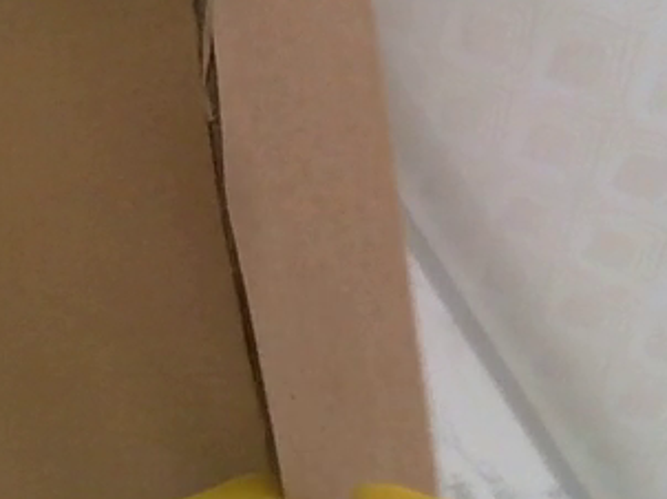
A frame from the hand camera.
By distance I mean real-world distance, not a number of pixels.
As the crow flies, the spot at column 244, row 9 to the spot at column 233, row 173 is 20 mm.
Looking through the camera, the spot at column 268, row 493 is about 87 mm away.
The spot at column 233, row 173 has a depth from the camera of 89 mm.
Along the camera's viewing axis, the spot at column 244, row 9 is 96 mm out.
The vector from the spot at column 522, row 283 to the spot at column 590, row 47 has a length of 150 mm.
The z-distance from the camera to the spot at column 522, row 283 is 491 mm.
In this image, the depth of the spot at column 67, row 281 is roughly 149 mm.
